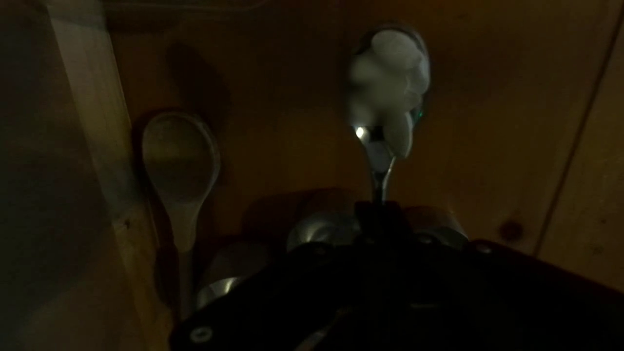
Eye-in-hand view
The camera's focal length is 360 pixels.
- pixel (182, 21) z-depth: 222 millimeters.
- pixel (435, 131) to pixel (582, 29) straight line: 96 millimeters.
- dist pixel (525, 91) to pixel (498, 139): 32 millimeters.
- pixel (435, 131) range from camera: 236 millimeters.
